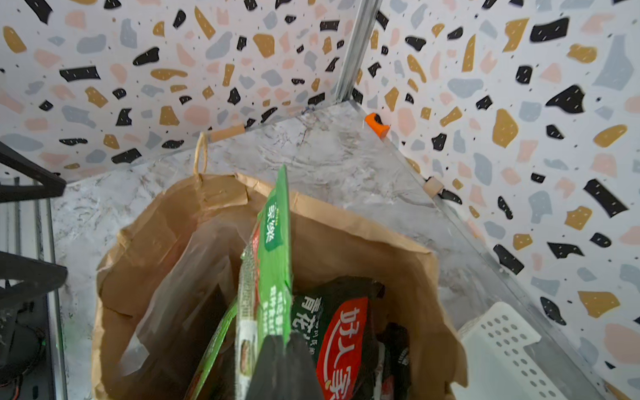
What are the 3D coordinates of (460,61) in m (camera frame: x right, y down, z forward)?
(0.254, -0.239, 0.550)

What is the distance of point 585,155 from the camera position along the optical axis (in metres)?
0.463

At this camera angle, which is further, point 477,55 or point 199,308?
point 477,55

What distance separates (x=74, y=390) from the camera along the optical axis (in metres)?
0.352

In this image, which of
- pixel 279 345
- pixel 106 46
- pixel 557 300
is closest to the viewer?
pixel 279 345

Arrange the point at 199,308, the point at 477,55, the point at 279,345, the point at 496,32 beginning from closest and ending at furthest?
the point at 279,345 < the point at 199,308 < the point at 496,32 < the point at 477,55

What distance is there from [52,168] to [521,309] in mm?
923

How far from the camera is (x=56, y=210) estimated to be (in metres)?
0.461

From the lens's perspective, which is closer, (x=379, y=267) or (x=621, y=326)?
(x=379, y=267)

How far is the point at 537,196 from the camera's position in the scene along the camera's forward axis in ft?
1.751

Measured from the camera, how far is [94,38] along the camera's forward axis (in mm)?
399

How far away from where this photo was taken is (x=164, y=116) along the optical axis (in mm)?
561

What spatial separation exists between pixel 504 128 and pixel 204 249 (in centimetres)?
52.9

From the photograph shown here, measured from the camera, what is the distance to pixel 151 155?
0.607 metres

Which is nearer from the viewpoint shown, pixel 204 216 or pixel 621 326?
pixel 204 216

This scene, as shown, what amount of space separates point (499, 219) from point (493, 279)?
0.107 metres

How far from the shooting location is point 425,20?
1.875 feet

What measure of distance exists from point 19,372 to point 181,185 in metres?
0.364

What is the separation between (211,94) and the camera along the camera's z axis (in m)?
0.588

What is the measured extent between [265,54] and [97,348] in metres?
0.579

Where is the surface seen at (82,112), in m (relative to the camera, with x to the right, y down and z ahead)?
(-0.435, -0.149, 0.463)

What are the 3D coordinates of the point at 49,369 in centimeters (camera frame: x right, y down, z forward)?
(-36.4, 21.3, 34.9)

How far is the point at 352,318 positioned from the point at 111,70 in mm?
529
